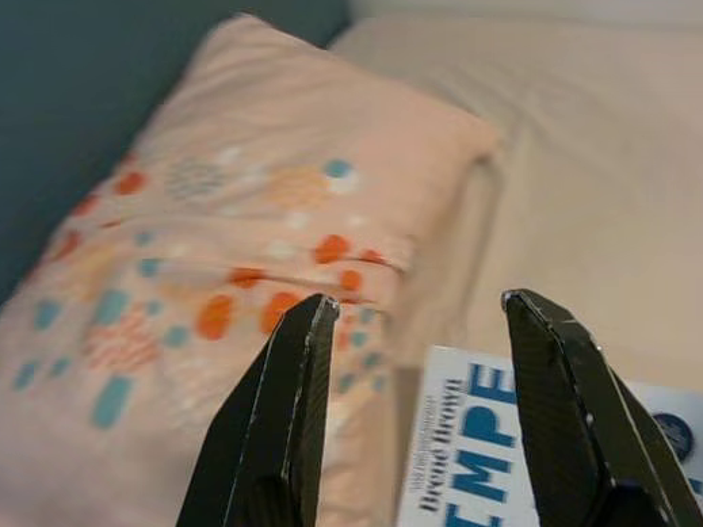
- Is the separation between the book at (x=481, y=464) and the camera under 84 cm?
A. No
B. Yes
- B
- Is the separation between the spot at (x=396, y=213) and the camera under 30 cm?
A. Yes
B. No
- B
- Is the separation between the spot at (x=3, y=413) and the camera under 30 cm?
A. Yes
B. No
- B
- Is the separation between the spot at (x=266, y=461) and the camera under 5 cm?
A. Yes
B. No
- B
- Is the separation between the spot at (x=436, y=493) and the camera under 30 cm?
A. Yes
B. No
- B
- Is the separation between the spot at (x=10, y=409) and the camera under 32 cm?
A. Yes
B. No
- B
